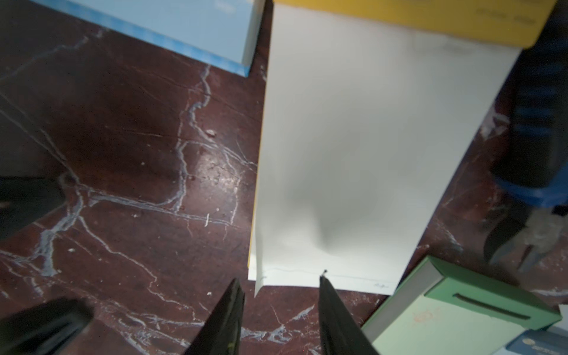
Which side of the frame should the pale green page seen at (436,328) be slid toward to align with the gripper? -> left
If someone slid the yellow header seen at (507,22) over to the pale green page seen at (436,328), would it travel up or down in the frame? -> down
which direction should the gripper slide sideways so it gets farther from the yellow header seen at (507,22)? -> left
